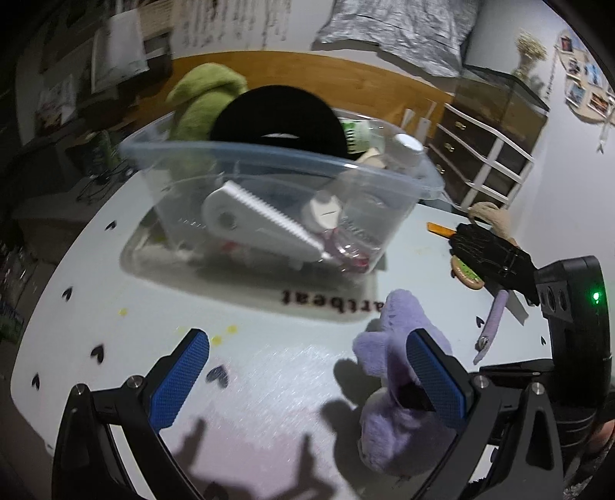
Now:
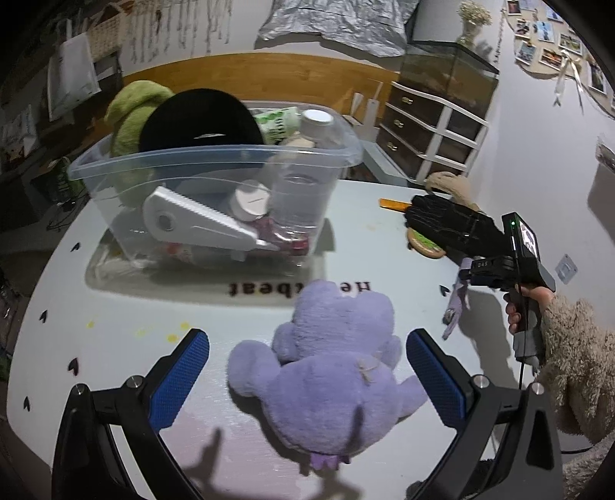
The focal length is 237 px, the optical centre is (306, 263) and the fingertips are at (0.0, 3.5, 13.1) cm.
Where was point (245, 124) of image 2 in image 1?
[329, 133]
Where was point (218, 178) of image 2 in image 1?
[292, 183]
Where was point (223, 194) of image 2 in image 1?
[294, 201]
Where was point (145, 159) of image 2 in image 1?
[215, 150]
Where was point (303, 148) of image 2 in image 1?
[383, 169]
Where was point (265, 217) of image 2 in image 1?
[332, 230]
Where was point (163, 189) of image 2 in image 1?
[233, 185]
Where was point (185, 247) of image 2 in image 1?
[243, 248]
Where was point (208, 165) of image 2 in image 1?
[283, 168]
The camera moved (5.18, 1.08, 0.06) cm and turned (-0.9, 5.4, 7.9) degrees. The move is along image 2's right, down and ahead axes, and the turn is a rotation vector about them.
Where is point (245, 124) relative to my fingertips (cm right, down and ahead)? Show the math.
Same point in image 1: (329, 133)
Lens distortion: too large to triangulate
Estimated depth ≈ 21.2 cm
Right of the camera ≈ -6.4 cm
Down from the camera ≈ -14.6 cm
Offset = (right, down, depth) - fingertips = (-6.4, -14.6, 21.2) - (0.0, 3.5, 13.1) = (-6.4, -18.1, 8.1) cm
Would closing now pinch that exact spot? no
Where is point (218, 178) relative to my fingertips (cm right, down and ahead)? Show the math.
Same point in image 1: (292, 183)
Lens distortion: too large to triangulate
Estimated depth ≈ 22.7 cm
Right of the camera ≈ -9.3 cm
Down from the camera ≈ -9.0 cm
Offset = (right, down, depth) - fingertips = (-9.3, -9.0, 22.7) - (0.0, 3.5, 13.1) = (-9.3, -12.5, 9.6) cm
Would closing now pinch that exact spot? no
